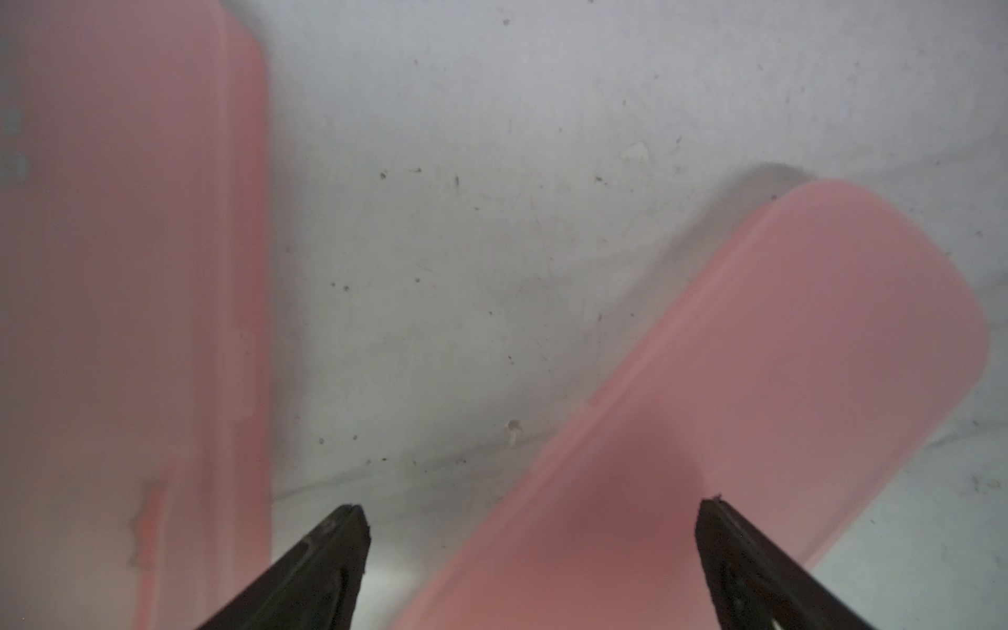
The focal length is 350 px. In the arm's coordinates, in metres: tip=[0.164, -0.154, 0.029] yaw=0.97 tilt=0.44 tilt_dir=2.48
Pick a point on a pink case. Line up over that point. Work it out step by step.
Pink case: at (817, 350)
Where the gripper would land: (518, 485)
Gap right in the picture ≈ 0.093 m
Gap up in the picture ≈ 0.039 m
Picture right, in the arm's axes = (cos(yaw), sin(yaw)) = (cos(0.97), sin(0.97)) = (0.565, 0.825)
Picture up, in the arm's axes = (-sin(yaw), cos(yaw)) = (-0.825, 0.565)
Move = gap right × picture right + gap up × picture up = 0.093 × (0.565, 0.825) + 0.039 × (-0.825, 0.565) = (0.020, 0.099) m
Target = tip + move = (0.164, -0.154) + (0.020, 0.099) = (0.184, -0.055) m
Distance to move = √(0.020² + 0.099²) = 0.101 m
Lined up already (within 0.02 m)? 0.101 ≥ 0.02, so no
